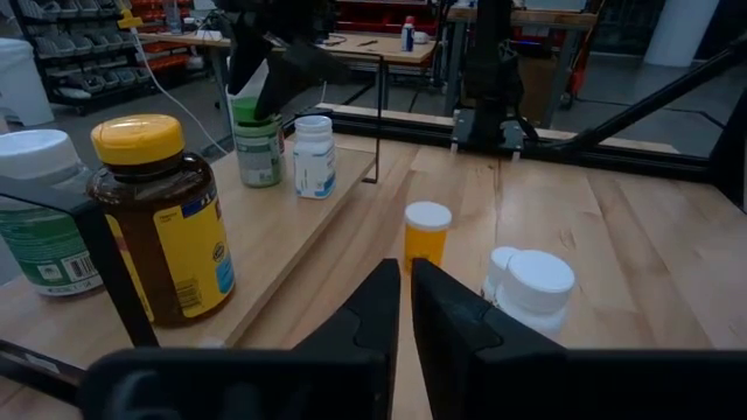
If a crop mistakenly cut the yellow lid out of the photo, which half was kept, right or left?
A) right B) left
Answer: A)
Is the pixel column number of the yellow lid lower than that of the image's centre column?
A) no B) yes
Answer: B)
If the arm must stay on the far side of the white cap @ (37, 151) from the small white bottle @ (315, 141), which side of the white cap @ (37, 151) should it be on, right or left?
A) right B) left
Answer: B)
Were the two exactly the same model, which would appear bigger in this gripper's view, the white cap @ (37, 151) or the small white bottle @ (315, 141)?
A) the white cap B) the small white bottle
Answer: A)
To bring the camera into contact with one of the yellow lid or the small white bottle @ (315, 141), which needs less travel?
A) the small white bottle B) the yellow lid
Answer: B)
